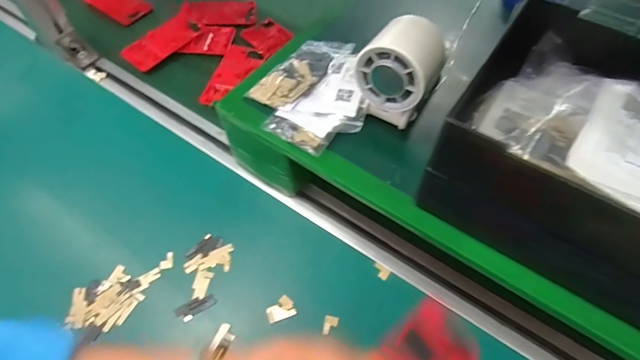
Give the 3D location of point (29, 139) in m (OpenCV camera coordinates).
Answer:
(-0.714, -0.099, 0.933)

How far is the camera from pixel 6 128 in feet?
2.87

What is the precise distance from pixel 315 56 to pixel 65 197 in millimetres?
983

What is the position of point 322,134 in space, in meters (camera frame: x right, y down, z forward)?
(0.002, -0.043, 0.352)

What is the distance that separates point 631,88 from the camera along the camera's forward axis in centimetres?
26.3

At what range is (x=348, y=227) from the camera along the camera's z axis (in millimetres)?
448

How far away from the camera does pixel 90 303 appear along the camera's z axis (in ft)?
1.27

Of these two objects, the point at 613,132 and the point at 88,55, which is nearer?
the point at 613,132

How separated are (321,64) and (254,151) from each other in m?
0.12

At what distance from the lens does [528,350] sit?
0.36 m

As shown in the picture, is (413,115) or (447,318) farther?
(413,115)

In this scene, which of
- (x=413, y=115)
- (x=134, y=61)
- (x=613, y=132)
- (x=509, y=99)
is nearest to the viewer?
(x=613, y=132)

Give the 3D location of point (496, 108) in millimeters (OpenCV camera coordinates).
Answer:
(133, -54, 285)

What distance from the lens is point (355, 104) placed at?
35.9cm

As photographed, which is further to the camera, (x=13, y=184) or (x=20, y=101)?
(x=13, y=184)

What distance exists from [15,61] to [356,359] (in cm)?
86.3

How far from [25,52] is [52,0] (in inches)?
12.07

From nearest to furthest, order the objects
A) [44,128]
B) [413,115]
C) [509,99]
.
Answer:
[509,99], [413,115], [44,128]

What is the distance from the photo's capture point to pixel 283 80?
1.278 feet

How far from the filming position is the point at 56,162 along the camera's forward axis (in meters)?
1.00

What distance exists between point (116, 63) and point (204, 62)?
4.98 inches

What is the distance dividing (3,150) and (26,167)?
0.07 meters

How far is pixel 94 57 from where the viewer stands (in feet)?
1.84
